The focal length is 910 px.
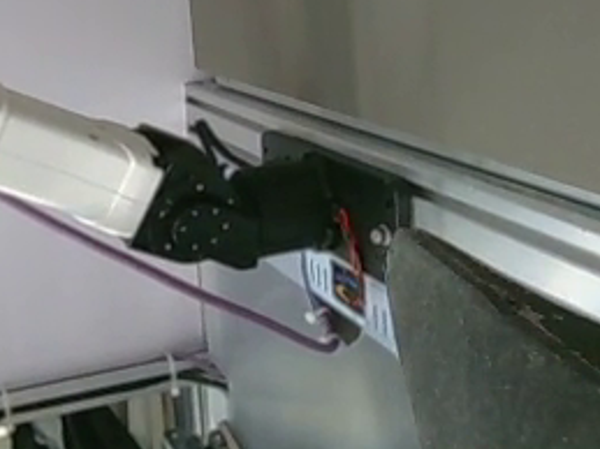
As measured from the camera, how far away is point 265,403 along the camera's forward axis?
0.847m

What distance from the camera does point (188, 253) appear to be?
57.7cm

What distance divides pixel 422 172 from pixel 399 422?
0.580 ft

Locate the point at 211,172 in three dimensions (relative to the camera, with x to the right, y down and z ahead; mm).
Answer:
(-56, -33, 577)

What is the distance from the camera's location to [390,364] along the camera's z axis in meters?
0.617

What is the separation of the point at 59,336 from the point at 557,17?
65.1cm

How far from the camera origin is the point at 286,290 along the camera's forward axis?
76.1 cm

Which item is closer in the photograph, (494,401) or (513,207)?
(494,401)

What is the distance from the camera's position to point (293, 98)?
685 mm

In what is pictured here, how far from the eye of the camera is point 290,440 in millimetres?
809

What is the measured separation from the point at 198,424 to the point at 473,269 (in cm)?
89.9

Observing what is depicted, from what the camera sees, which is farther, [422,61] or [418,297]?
[422,61]

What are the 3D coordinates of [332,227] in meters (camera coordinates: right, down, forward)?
(0.020, 0.001, 0.628)

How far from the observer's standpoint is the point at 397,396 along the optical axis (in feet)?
2.029

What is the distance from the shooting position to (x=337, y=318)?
2.222 feet

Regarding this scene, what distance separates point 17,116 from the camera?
492 millimetres

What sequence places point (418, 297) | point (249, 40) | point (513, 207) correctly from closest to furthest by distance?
1. point (418, 297)
2. point (513, 207)
3. point (249, 40)

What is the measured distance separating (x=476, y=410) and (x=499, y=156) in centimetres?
36.8

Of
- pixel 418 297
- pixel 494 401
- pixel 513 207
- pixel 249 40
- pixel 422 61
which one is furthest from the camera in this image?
pixel 249 40

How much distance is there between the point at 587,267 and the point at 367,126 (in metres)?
0.193

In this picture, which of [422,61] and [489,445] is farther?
[422,61]

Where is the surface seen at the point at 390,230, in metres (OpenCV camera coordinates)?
(0.053, 0.002, 0.573)

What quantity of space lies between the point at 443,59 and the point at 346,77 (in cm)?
11.1
